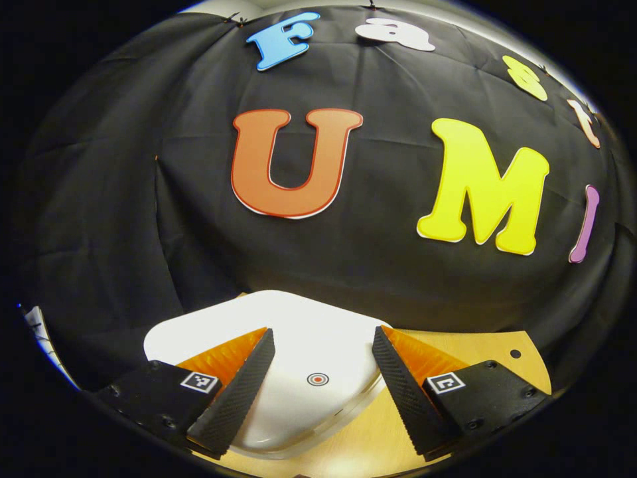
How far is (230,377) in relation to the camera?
78 mm

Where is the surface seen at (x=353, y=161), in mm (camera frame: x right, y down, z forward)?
(72, -183, 411)

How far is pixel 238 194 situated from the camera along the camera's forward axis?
1.607 ft

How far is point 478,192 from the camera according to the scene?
346 mm

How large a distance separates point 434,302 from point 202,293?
70.4 cm

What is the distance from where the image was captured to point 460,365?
2.85 inches

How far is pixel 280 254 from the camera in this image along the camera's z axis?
0.509 metres

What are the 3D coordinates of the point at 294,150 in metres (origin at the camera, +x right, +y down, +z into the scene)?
(-0.055, -0.225, 0.436)

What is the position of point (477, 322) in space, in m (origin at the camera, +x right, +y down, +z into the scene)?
(0.467, 0.282, 0.451)

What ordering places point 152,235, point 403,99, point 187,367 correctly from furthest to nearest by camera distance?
1. point 152,235
2. point 403,99
3. point 187,367

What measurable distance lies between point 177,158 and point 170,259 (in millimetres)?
349

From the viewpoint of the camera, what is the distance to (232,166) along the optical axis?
0.475 metres

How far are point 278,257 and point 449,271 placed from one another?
411 mm

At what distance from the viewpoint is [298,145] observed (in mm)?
431

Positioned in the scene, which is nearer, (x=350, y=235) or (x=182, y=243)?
(x=350, y=235)

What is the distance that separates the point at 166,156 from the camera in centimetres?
46.5

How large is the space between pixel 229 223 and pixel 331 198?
0.275 meters

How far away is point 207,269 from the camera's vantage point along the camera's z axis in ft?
1.944

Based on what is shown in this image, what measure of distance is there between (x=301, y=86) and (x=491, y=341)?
1012mm

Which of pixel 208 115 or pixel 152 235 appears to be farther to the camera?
pixel 152 235

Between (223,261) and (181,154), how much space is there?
1.236 ft

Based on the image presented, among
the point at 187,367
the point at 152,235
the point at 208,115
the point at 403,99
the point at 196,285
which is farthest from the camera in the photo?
the point at 196,285
